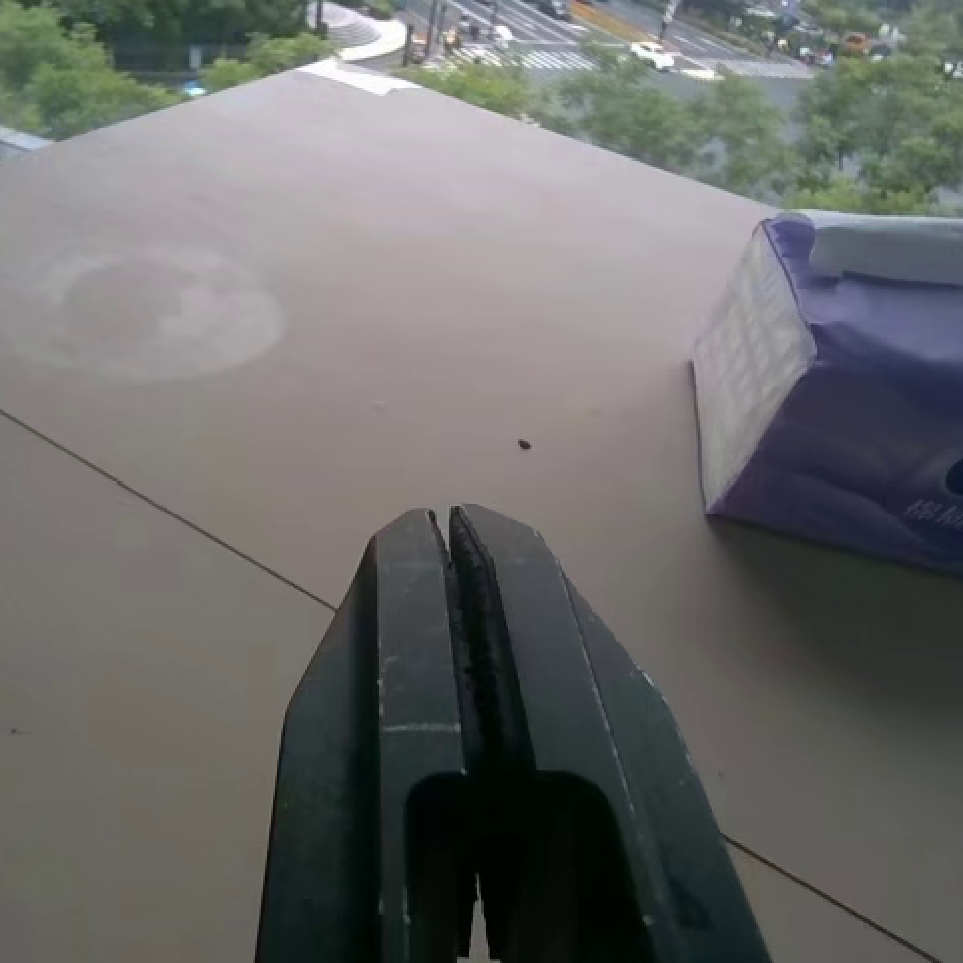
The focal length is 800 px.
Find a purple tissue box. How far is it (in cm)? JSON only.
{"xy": [875, 394], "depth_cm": 21.6}
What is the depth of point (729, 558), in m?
0.244
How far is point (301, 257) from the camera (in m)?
0.351
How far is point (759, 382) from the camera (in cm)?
24.9
